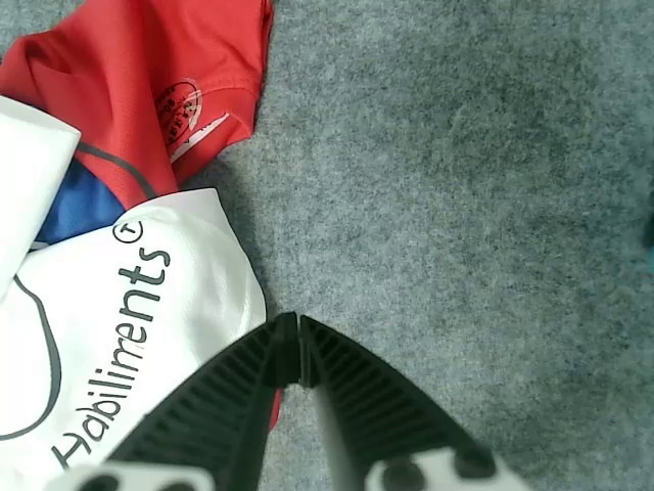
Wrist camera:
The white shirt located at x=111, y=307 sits 7.3 in from the camera.
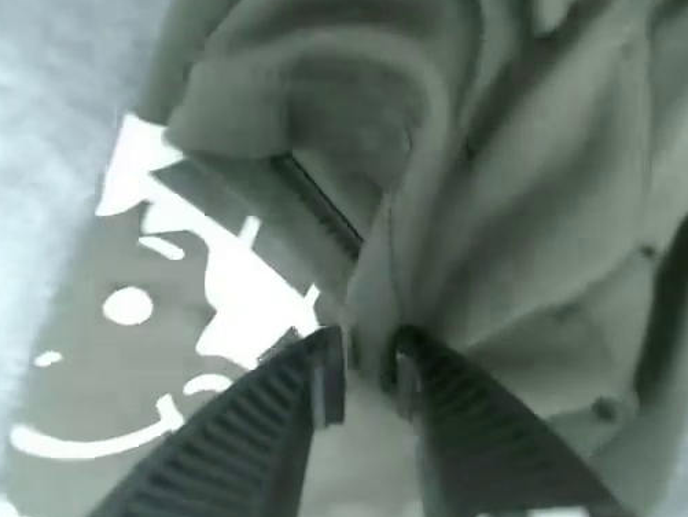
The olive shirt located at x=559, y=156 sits 5.1 in from the camera.
